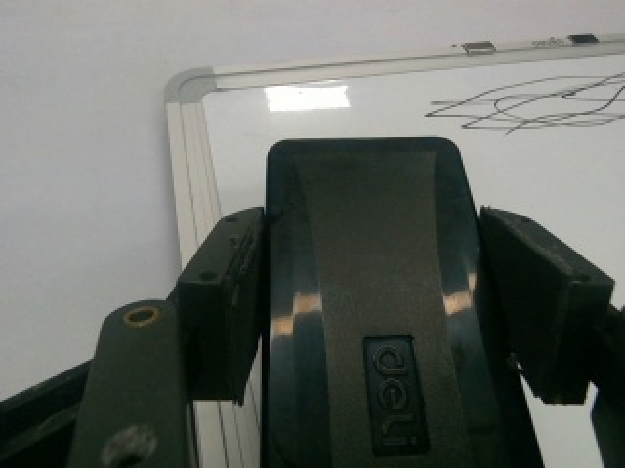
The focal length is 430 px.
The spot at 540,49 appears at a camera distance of 0.25 m.
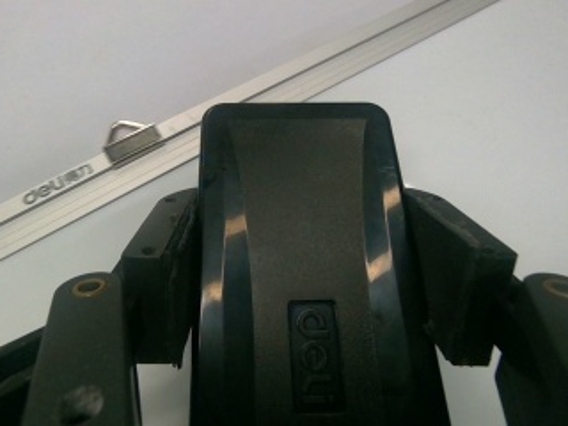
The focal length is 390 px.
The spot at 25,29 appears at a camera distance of 0.16 m.
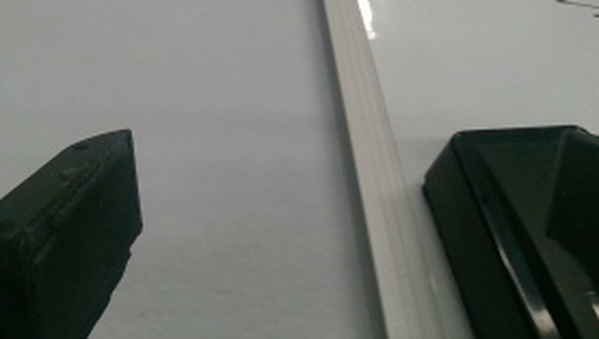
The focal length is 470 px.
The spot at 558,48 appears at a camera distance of 0.22 m.
